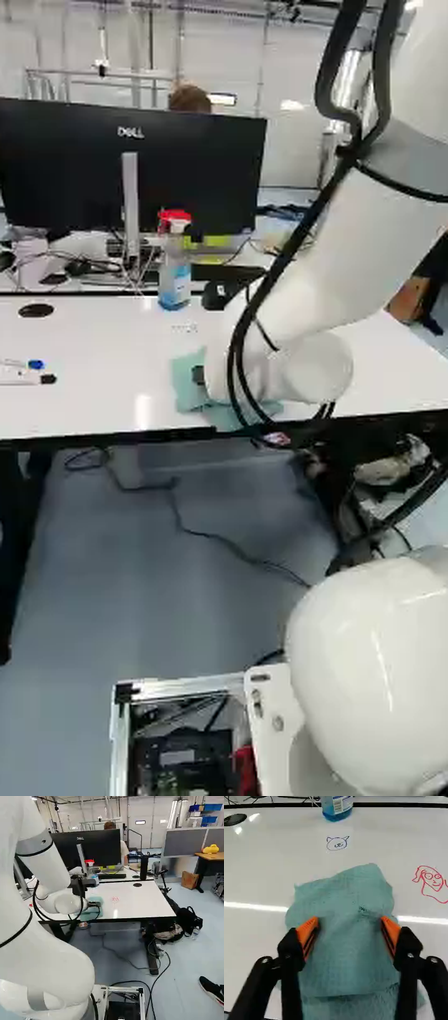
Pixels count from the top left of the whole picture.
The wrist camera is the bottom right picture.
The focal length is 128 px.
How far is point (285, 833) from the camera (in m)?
0.387
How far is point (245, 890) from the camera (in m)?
0.267
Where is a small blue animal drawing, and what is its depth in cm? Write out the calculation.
Position in the image: (336, 843)
Endpoints: (327, 843), (347, 843)
Size in pixels = 347 - 327 = 20 px
Physical size: about 5.6 cm
Distance from the camera = focal length * physical size / size in pixels = 128 * 5.6 / 20 = 35.8 cm
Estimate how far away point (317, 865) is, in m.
0.306
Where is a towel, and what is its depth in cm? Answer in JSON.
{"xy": [348, 961], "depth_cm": 15.2}
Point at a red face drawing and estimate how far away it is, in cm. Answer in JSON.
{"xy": [432, 879], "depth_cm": 27.3}
